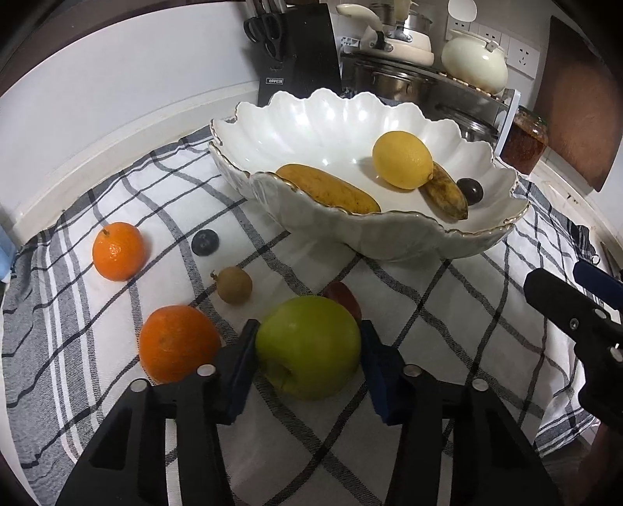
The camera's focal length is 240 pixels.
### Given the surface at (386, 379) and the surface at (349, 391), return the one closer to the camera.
The surface at (386, 379)

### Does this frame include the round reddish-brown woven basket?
No

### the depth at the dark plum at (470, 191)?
18.1 cm

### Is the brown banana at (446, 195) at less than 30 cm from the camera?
Yes

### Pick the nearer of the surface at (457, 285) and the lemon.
The surface at (457, 285)

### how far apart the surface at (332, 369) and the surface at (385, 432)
5.7 cm

